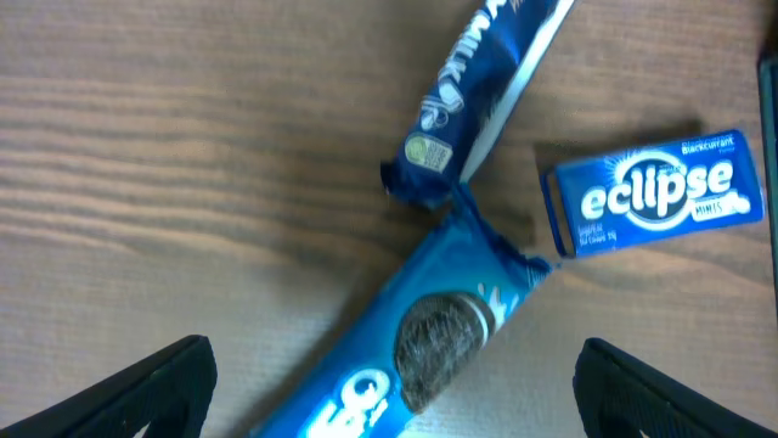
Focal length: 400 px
How far sideways must you move the gripper to be aligned with the blue stick wrapper at column 503, row 41?
[a] 4.7 centimeters right [b] 4.7 centimeters left
[a]
What's the remaining forward stroke to the blue stick wrapper at column 503, row 41?
[a] 19.6 centimeters [b] 5.9 centimeters [c] 10.7 centimeters [d] 3.2 centimeters
[c]
The blue stick wrapper at column 503, row 41: how far above or below the gripper axis, as the wrist camera sees it?
[a] 6.7 centimeters down [b] 6.7 centimeters up
[b]
